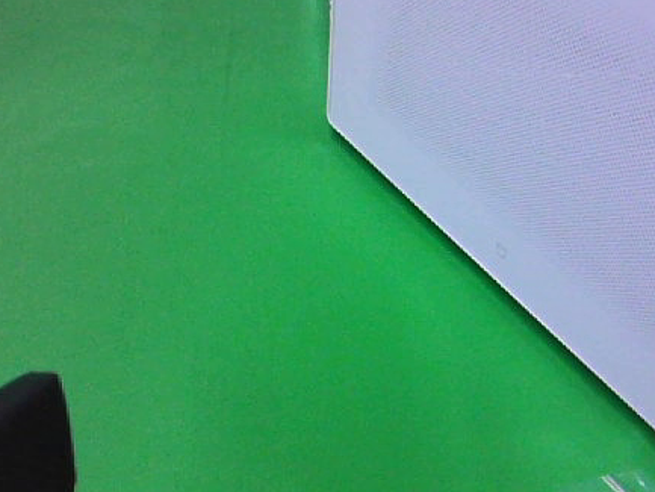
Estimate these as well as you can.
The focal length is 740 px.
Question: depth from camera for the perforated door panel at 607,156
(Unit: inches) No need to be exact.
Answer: 13 in

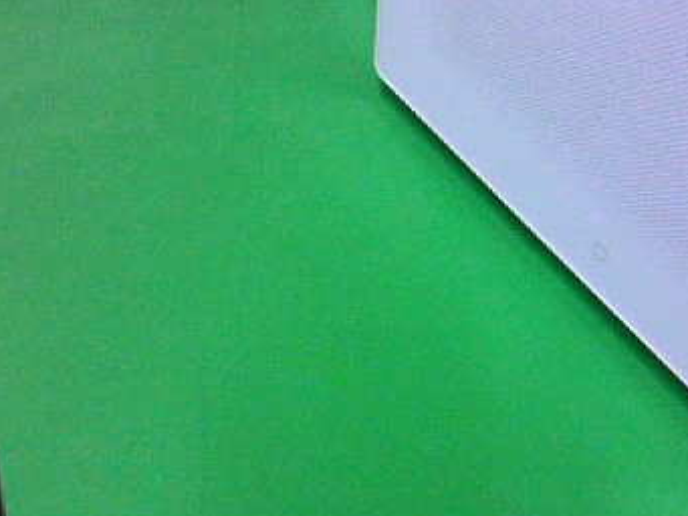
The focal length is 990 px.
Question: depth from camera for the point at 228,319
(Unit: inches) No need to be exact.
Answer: 18 in

